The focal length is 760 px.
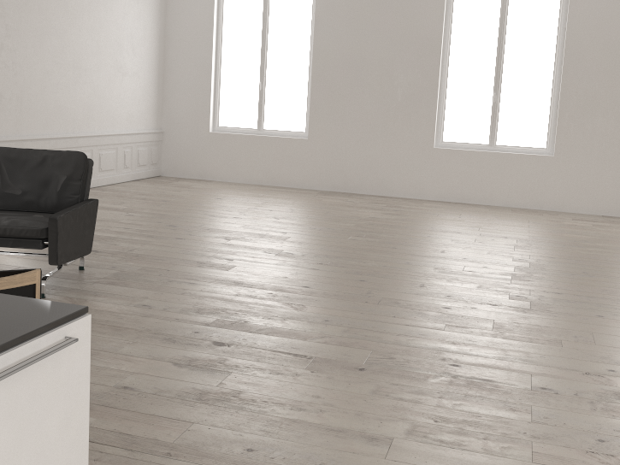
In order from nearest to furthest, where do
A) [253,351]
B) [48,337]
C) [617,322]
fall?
1. [48,337]
2. [253,351]
3. [617,322]

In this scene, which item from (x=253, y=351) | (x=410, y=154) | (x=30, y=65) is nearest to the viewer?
(x=253, y=351)

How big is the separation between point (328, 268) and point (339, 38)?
6.28 metres

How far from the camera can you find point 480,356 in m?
4.58

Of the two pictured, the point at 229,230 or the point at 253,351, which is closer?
the point at 253,351

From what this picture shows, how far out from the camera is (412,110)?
11.8 metres

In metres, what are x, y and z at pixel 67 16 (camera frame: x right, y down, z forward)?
(-3.27, -2.91, 10.00)

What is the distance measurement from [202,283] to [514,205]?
275 inches

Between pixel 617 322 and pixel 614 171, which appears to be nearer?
pixel 617 322

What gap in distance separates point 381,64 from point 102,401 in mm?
9156

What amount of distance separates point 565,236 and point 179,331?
19.5 ft

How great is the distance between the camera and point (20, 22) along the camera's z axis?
9.10 metres

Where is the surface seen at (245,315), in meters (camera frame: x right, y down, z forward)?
(-0.44, 0.56, 5.11)

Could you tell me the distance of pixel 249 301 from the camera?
5.47 m

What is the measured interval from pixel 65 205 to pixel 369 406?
3.17 m

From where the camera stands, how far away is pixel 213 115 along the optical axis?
12.9 metres

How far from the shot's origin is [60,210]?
5.78 metres

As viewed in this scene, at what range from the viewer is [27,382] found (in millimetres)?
1784

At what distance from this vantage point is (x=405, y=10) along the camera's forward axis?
11583 millimetres

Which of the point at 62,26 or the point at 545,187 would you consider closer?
the point at 62,26

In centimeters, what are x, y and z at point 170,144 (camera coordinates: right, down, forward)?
(-242, -152, 1301)

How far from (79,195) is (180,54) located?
743cm

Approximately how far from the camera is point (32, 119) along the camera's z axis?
953 centimetres
